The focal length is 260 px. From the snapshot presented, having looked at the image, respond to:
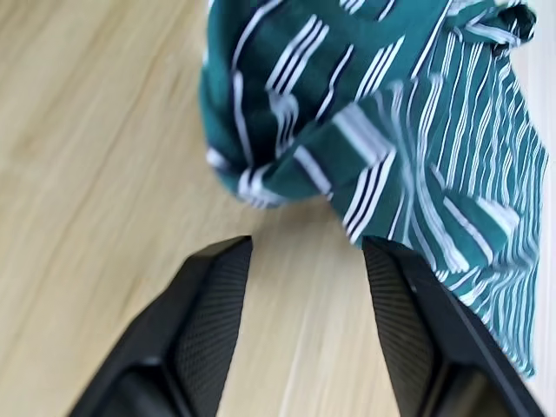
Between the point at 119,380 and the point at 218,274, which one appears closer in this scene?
the point at 119,380

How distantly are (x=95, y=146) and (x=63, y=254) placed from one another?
37 millimetres

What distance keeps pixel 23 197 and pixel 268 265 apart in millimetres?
88

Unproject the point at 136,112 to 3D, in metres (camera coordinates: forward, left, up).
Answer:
(0.094, 0.052, 0.039)

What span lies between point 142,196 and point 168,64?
0.165ft

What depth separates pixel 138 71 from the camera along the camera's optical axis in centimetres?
9.5

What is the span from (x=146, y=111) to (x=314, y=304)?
0.363 feet

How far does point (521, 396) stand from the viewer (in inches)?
1.78

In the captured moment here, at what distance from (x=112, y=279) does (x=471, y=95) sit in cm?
25.9

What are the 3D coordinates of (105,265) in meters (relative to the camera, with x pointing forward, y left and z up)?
(0.089, 0.059, -0.015)

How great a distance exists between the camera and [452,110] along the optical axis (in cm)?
18.7

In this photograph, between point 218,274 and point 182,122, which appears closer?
point 218,274

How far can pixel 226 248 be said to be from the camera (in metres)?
0.078

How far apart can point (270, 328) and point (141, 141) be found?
9.3 cm

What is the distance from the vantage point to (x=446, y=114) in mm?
183

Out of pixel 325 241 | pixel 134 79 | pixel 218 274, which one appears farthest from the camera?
pixel 325 241

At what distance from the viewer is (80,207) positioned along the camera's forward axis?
0.283ft

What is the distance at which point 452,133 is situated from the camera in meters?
0.187

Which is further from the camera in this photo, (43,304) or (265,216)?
(265,216)

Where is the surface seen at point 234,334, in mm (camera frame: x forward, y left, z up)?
(81, 15, -34)

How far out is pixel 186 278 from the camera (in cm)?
6.6

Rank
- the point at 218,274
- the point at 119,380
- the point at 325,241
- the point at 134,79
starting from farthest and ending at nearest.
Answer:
the point at 325,241 → the point at 134,79 → the point at 218,274 → the point at 119,380

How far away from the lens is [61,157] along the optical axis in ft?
0.278
